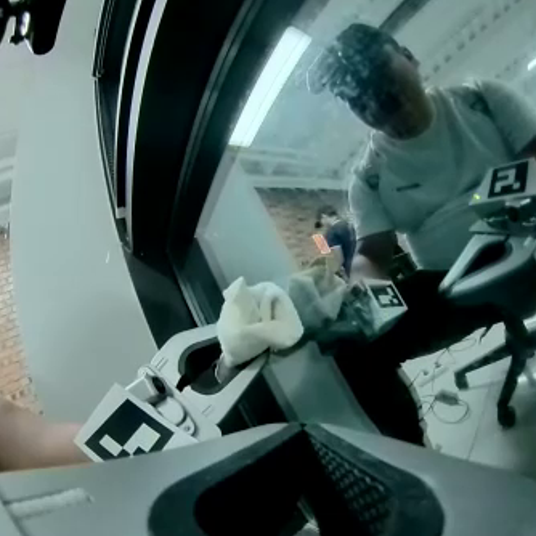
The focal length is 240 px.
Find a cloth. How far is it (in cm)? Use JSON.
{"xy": [255, 316], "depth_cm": 22.3}
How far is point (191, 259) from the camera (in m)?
0.57
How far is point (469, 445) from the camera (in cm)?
62.1
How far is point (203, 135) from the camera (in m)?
0.31
